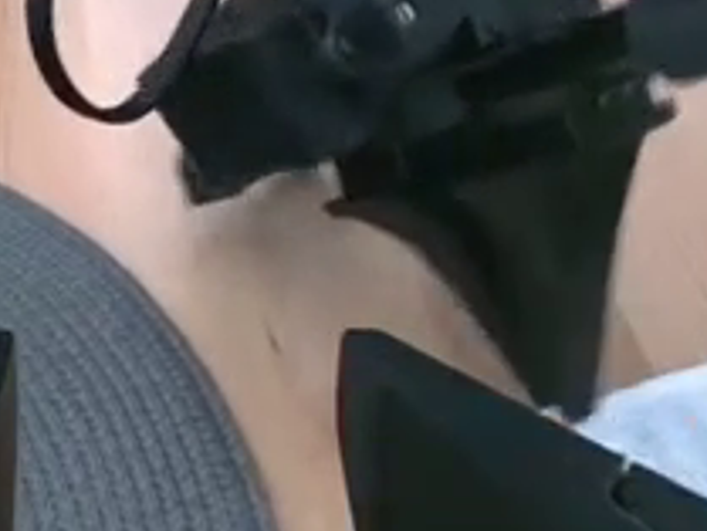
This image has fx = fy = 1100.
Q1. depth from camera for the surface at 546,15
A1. 26.1 centimeters.

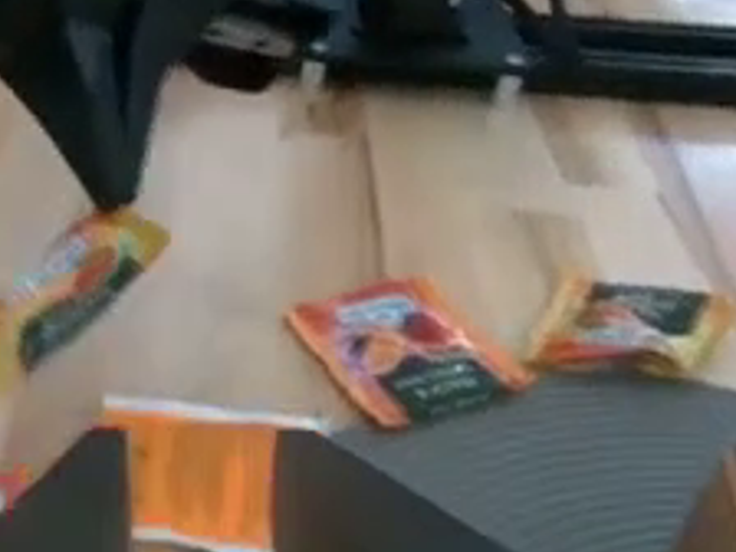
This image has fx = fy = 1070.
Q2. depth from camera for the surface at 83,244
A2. 30.3 centimeters.

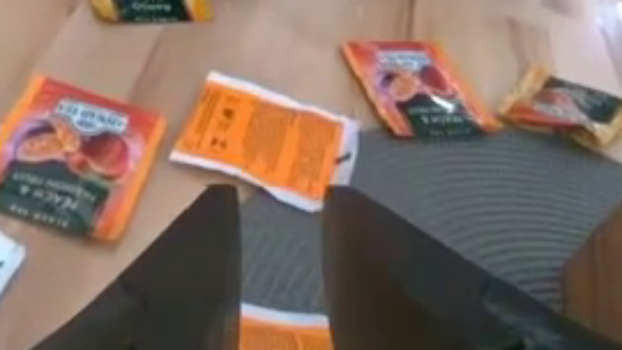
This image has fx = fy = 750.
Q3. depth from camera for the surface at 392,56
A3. 42.0 centimeters.

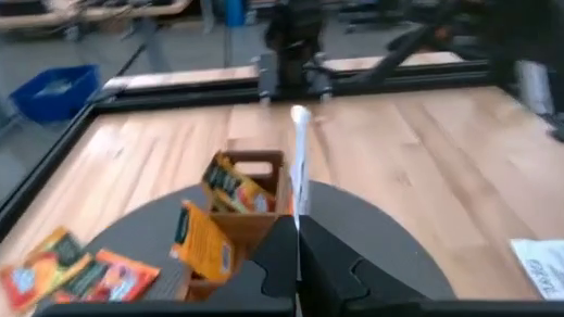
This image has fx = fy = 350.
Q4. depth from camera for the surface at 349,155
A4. 48.6 centimeters.

